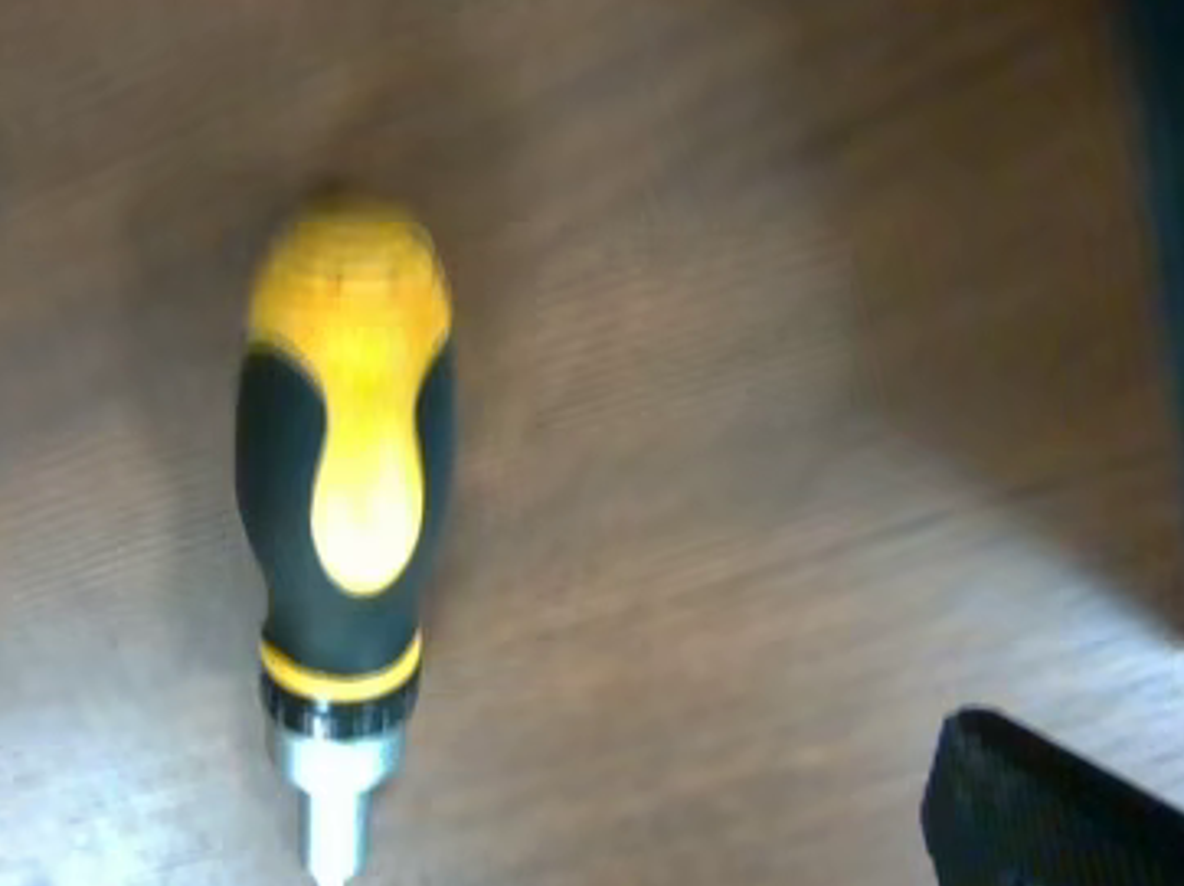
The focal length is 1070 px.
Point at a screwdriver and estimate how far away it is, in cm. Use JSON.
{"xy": [348, 361], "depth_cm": 13.1}
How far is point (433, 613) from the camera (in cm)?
17.5
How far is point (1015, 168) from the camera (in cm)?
15.0
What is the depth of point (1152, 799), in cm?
7.4
